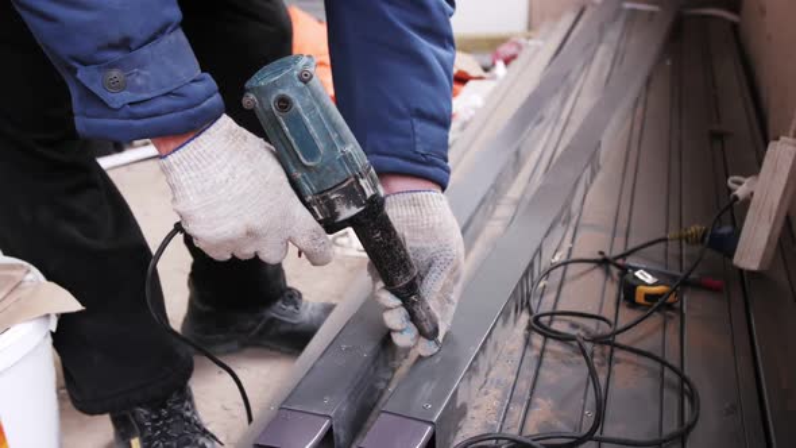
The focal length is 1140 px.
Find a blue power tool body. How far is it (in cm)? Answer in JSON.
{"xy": [335, 174], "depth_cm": 103.6}
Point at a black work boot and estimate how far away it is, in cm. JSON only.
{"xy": [255, 324], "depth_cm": 158.2}
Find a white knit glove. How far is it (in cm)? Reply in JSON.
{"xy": [239, 199], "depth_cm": 105.0}
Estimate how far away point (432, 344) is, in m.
1.196
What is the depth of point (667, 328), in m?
1.432
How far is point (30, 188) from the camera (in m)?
1.229
